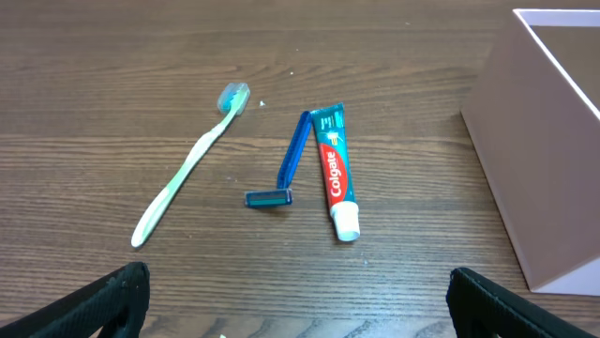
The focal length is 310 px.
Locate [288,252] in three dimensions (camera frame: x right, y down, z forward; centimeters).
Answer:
(-1.0, 6.0, 22.3)

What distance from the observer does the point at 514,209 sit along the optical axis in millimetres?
221

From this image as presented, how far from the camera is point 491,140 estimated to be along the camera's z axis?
254 mm

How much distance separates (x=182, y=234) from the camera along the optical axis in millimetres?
232

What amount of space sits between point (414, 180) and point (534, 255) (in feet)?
0.318

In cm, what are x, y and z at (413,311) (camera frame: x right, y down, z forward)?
(7.3, 9.2, 19.7)

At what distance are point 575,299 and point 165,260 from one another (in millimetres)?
280

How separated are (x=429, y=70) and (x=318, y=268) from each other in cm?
27.6

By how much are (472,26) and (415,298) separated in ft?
1.327

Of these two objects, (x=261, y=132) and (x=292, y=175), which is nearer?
(x=292, y=175)

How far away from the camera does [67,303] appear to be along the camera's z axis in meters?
0.066

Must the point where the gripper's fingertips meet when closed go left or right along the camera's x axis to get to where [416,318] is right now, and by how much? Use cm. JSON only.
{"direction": "right", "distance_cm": 7.5}

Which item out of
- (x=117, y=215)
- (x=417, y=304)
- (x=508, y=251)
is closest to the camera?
(x=417, y=304)

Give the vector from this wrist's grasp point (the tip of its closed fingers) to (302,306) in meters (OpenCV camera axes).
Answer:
(0.001, 0.056, 0.104)

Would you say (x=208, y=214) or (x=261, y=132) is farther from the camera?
(x=261, y=132)

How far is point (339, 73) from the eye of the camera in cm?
35.9

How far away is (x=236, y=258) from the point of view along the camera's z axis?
8.65 inches

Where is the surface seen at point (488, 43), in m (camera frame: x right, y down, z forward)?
(0.248, -0.168, 0.400)

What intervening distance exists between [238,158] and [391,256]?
15.5cm

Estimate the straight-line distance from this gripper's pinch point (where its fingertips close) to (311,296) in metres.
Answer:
0.119

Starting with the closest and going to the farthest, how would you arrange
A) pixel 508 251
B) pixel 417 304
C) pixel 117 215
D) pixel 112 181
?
pixel 417 304 → pixel 508 251 → pixel 117 215 → pixel 112 181

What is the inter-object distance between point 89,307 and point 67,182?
9.87 inches

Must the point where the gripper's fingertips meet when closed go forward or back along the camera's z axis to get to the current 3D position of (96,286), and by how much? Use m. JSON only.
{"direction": "back", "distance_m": 0.021}

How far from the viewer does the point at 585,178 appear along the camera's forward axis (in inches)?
6.41

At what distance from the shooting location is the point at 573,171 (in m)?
0.171

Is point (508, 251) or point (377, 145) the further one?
point (377, 145)

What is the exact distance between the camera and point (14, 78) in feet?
1.187
